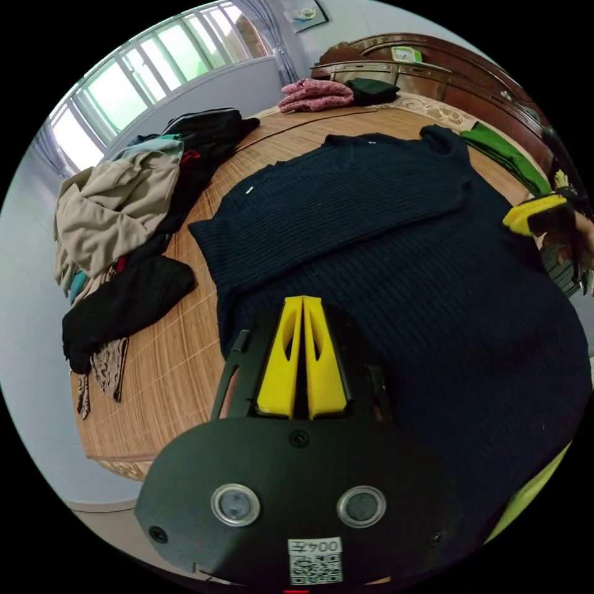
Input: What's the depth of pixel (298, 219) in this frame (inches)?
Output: It's roughly 9.8 in from the lens.
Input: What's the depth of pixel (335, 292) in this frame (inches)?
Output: It's roughly 7.6 in from the lens.
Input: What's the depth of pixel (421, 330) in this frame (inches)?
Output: It's roughly 6.0 in from the lens.
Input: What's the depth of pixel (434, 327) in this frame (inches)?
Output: It's roughly 5.9 in from the lens.
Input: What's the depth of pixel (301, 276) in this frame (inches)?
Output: It's roughly 8.4 in from the lens.
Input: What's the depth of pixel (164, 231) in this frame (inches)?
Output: It's roughly 14.7 in from the lens.
